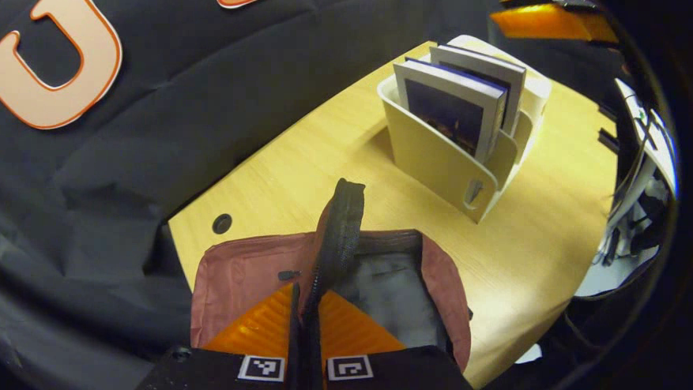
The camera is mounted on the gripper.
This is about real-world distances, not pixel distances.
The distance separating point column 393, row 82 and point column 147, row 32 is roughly 42 centimetres.
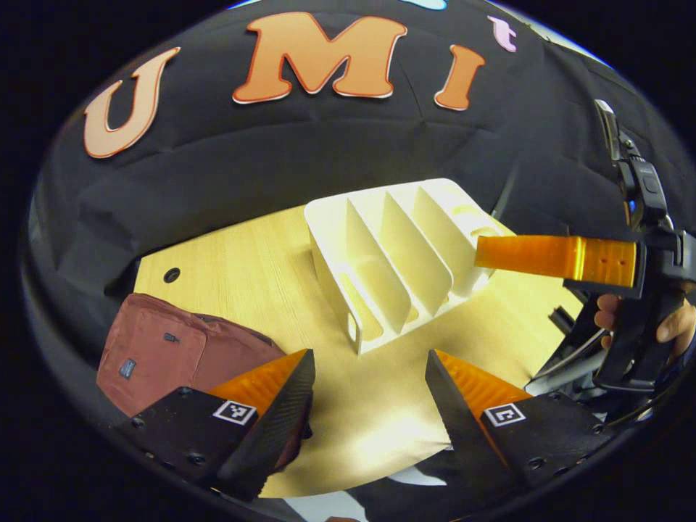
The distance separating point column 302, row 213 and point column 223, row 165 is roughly 29 centimetres.
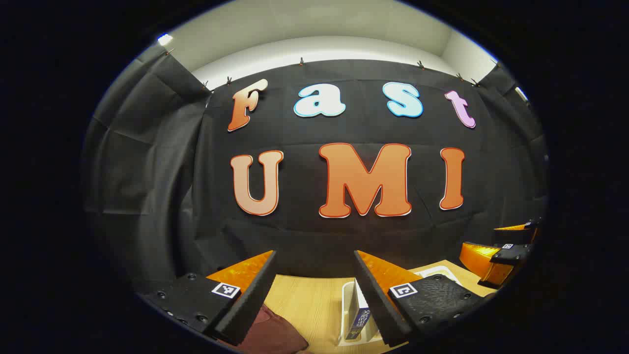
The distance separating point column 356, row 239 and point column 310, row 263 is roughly 25 centimetres.
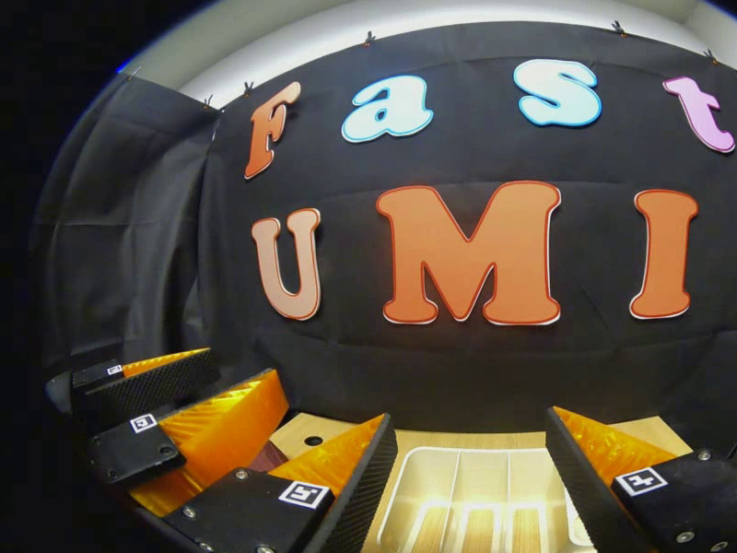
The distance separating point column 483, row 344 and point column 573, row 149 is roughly 49 centimetres.
